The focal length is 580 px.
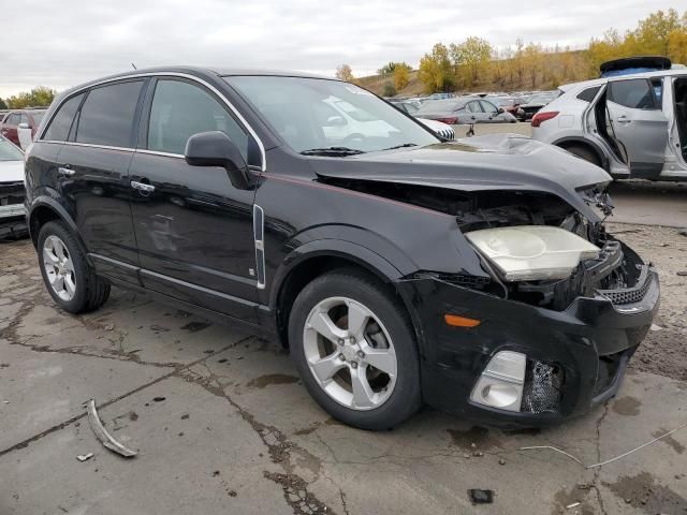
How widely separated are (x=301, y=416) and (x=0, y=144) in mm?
7714

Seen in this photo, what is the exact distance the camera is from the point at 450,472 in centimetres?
246

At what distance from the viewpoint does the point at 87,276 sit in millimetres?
4340

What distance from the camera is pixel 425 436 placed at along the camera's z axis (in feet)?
8.94

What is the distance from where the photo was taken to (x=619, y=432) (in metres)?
2.67

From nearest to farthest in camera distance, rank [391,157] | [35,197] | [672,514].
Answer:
[672,514], [391,157], [35,197]

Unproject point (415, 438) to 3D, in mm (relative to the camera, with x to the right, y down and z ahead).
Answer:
(340, 849, 2709)

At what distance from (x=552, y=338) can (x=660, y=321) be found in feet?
6.80

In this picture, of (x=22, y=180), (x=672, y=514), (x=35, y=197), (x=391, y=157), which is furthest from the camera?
(x=22, y=180)

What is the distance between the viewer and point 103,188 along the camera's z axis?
12.5ft

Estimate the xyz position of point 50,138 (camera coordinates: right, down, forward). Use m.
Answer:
(-2.29, -0.93, 4.51)

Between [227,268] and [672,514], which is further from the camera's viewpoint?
[227,268]

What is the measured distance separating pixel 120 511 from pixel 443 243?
1685mm

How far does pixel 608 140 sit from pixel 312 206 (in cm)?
650

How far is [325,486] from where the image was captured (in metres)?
2.40

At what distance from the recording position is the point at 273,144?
297 centimetres

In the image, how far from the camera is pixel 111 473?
254 centimetres

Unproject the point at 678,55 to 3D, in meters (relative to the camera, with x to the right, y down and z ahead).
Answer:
(38.18, -23.03, 65.69)

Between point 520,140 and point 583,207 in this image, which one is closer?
point 583,207

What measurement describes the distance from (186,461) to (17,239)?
244 inches

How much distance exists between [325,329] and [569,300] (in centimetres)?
109

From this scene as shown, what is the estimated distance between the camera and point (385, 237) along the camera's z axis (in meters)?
2.44

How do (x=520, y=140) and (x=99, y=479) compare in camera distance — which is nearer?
(x=99, y=479)
